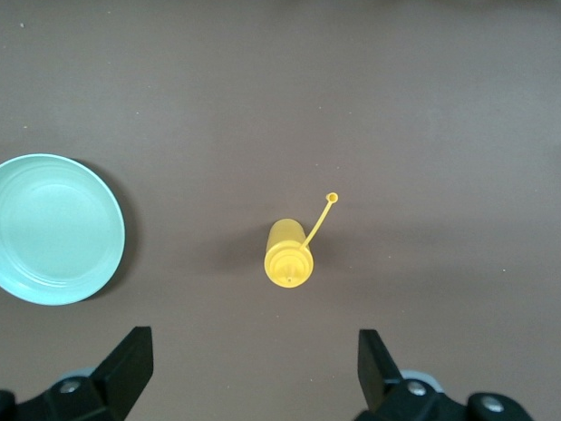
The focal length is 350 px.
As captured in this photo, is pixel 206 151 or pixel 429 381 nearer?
pixel 206 151

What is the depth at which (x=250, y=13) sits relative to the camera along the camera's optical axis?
441mm

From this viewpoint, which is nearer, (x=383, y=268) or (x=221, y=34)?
(x=221, y=34)

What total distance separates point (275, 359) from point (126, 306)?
0.225 metres

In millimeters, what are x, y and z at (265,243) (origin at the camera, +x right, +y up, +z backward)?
(-21, -45, -481)

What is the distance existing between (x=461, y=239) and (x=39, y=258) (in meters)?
0.580

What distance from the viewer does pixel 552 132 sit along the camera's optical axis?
1.520ft

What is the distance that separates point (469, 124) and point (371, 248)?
0.209 m

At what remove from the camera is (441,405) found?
0.328 ft

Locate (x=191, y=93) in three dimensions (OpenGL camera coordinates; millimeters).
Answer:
(-115, 152, -453)

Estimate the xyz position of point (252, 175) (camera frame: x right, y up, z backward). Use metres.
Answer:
(-0.037, 0.046, -0.468)

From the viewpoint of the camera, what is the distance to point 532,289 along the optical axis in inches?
19.40

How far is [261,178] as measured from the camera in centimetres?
46.9

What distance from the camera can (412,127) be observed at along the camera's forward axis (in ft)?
1.513

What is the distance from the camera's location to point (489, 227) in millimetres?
480

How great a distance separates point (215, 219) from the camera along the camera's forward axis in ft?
1.561

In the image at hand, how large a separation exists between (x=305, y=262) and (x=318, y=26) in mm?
305

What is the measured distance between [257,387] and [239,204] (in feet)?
0.888

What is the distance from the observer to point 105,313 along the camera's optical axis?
493 mm

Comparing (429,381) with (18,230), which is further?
(429,381)

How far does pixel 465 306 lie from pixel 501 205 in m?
0.150
